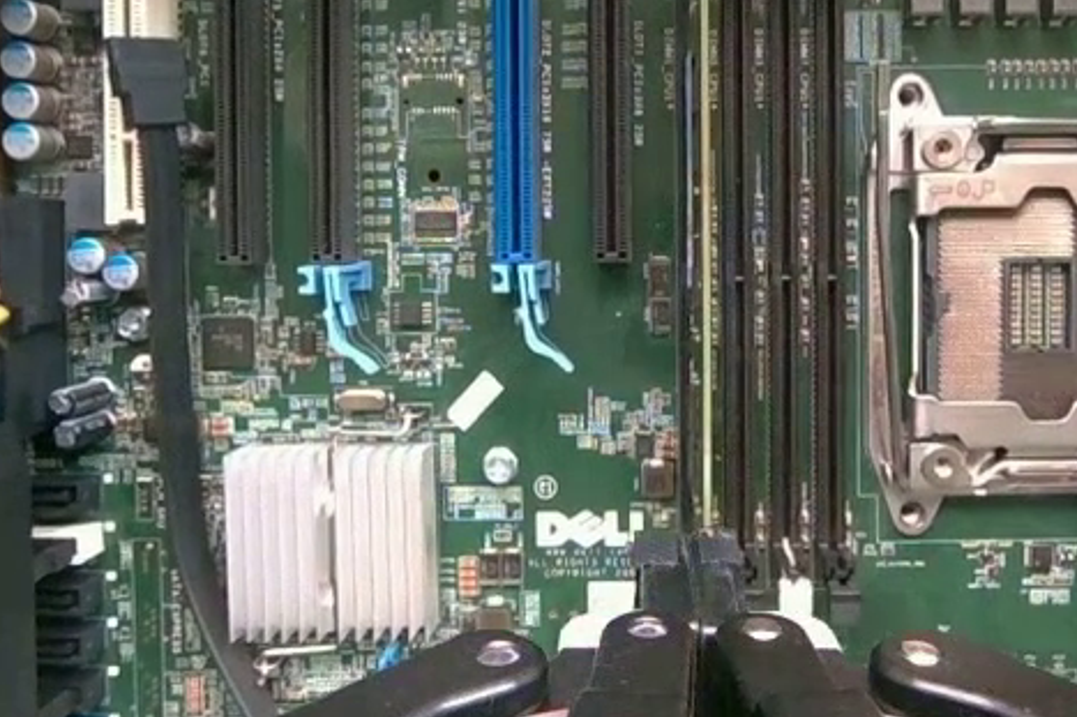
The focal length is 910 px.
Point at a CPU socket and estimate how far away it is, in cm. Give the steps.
Position in the image: (1036, 300)
Endpoints: (1037, 122), (1041, 495)
Size in pixels = √((1041 - 1037)² + (495 - 122)²) = 373 px
Physical size ≈ 8.3 cm
Depth = focal length · physical size / size in pixels = 910 · 8.3 / 373 = 20.2 cm
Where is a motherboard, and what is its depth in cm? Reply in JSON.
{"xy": [676, 206], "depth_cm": 20.3}
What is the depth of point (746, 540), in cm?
20.1
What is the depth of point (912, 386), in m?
0.201
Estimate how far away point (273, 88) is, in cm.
20.3
